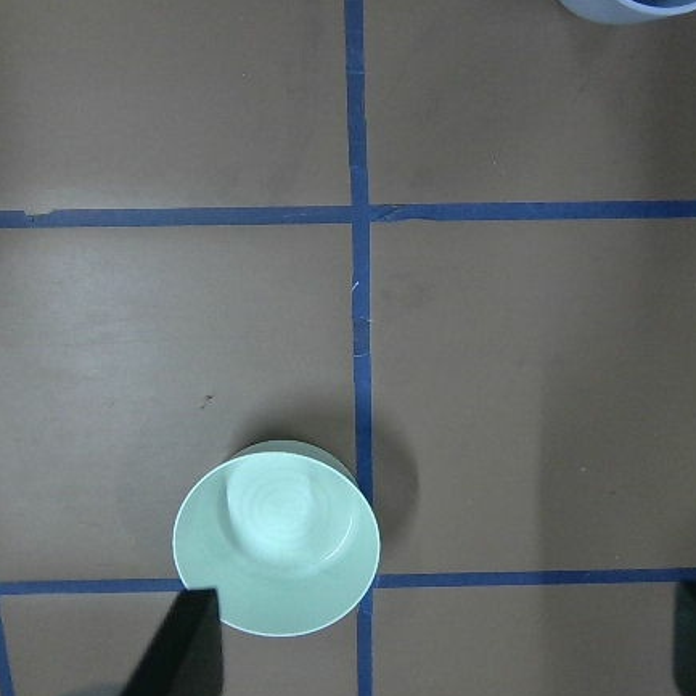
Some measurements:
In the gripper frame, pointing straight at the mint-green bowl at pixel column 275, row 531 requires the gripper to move down.
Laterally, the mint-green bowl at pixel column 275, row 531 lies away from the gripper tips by 8.5 centimeters to the left.
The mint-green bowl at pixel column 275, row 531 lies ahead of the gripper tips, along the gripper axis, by 30.6 centimeters.
